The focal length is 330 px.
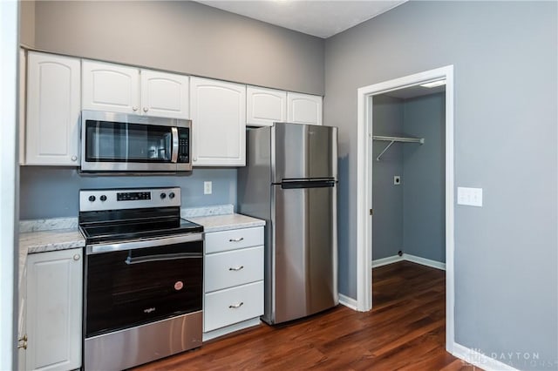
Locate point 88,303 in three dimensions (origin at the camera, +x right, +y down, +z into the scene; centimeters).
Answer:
(-117, 73, 201)

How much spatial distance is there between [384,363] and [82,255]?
2116 millimetres

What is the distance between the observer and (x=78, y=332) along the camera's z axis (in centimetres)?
202

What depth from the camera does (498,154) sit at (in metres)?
2.11

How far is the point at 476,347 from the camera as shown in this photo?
2.24 m

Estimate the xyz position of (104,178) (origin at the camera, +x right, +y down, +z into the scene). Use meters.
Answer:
(-1.36, -0.06, 2.54)

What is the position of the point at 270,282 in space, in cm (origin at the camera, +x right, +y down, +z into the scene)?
(-7, 83, 278)

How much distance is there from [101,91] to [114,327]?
1.61m

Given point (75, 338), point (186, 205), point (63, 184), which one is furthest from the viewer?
point (186, 205)

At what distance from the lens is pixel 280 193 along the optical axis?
8.98ft

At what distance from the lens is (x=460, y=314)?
7.64 feet

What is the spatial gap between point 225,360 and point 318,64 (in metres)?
2.91

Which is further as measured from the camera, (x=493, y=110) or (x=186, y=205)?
(x=186, y=205)

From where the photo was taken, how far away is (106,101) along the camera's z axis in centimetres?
234

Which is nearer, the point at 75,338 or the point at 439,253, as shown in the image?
the point at 75,338

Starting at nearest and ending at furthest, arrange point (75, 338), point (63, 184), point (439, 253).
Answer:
1. point (75, 338)
2. point (63, 184)
3. point (439, 253)

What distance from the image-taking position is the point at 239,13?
2953mm

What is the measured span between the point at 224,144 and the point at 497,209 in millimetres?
2104

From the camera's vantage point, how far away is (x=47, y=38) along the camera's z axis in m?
2.15

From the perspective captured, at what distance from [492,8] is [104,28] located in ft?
8.75

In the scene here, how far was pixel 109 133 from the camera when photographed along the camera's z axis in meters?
2.28

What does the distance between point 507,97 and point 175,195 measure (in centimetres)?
252

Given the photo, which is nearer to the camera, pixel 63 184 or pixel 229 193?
pixel 63 184
